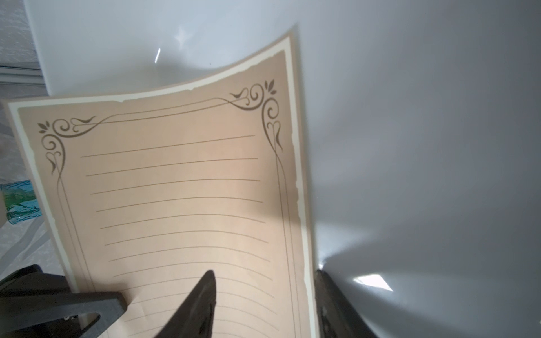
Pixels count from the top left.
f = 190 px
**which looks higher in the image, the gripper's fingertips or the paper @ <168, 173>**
the paper @ <168, 173>

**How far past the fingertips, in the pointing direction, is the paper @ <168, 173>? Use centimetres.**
5.0 cm

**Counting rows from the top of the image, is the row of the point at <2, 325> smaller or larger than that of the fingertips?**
larger

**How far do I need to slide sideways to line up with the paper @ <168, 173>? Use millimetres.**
left by 65 mm

